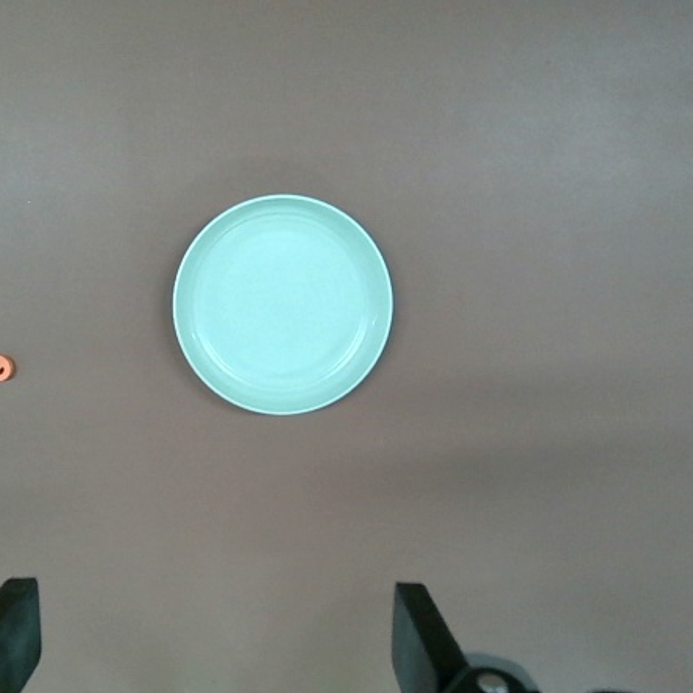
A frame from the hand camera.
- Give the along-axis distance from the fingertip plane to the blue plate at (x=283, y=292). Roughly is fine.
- About 0.41 meters.
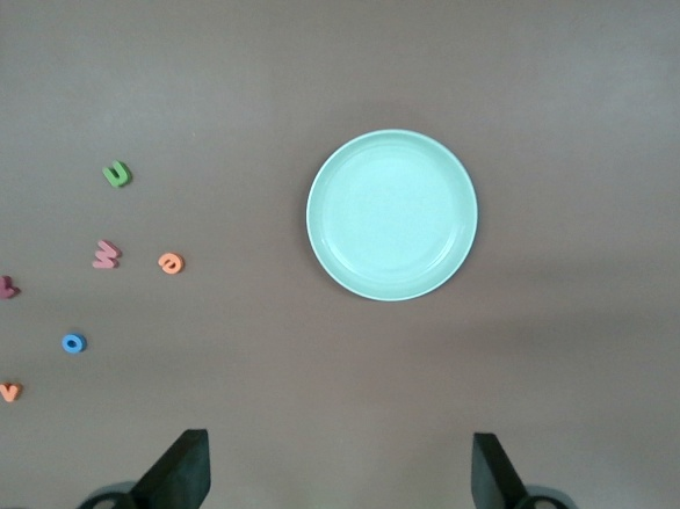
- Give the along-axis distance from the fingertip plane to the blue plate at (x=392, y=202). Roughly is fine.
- About 0.38 meters.
